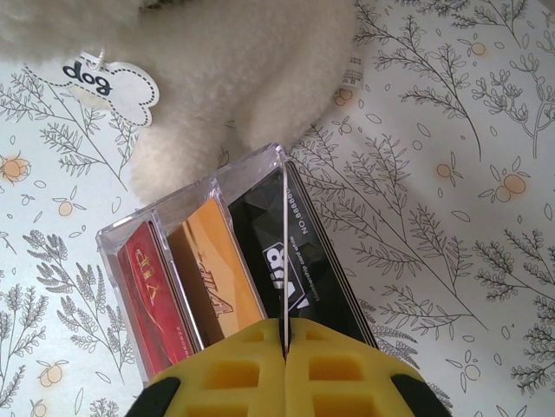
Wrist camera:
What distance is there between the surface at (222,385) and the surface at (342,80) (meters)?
0.174 m

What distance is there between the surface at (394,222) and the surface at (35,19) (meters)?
0.186 m

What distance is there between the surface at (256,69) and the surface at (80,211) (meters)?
0.152 m

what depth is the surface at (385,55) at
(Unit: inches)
8.9 in

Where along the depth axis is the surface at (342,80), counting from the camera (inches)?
7.7 in

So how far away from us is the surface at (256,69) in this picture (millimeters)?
143 mm

